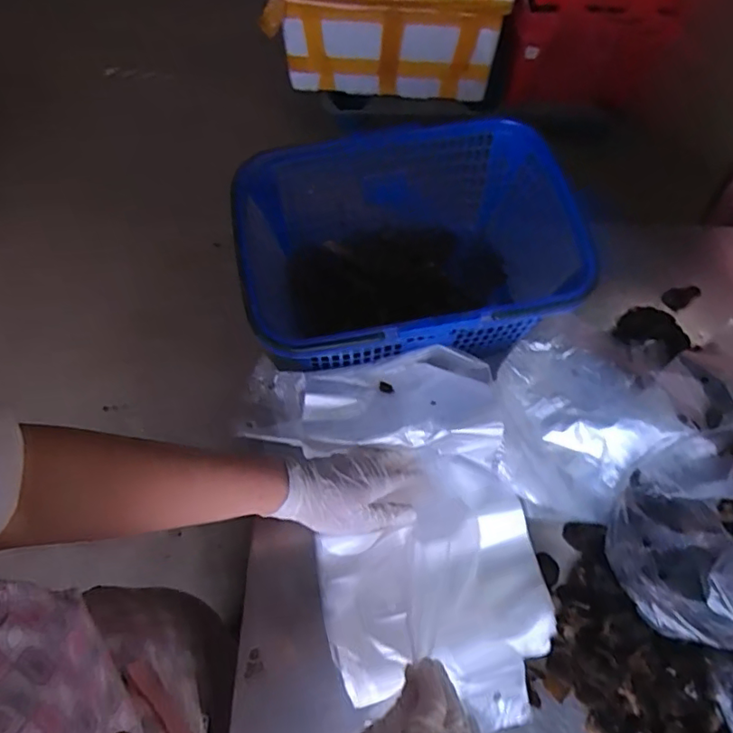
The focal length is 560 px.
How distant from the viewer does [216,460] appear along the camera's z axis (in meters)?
0.461

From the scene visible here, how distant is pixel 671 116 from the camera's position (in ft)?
5.830

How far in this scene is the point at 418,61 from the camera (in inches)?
63.47

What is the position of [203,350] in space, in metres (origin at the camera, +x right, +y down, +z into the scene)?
(-0.544, -0.055, 1.879)

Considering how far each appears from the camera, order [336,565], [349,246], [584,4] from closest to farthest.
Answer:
[336,565]
[349,246]
[584,4]

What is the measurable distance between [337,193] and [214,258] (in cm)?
115.9

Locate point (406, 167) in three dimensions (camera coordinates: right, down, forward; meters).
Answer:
(0.046, -0.228, 0.638)

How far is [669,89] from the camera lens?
170.2cm

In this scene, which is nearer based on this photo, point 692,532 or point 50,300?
point 692,532

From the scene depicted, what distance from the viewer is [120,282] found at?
181.2cm

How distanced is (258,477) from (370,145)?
0.369 meters

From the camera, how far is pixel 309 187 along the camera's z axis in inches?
25.26

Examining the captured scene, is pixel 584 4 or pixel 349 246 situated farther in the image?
pixel 584 4

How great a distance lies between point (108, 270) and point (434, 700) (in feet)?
5.683

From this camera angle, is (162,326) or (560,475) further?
(162,326)

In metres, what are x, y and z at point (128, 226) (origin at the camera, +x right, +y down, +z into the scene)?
(-0.743, -0.438, 1.750)

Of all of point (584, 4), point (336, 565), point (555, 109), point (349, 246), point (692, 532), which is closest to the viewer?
point (692, 532)

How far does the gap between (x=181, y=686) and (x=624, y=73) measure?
185.8 cm

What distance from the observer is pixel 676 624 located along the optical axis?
0.514 meters

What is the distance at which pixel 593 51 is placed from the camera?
1.578m

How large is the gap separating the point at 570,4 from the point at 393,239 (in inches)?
47.34

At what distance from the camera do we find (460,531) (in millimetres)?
553

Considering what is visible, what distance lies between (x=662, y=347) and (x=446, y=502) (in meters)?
0.312
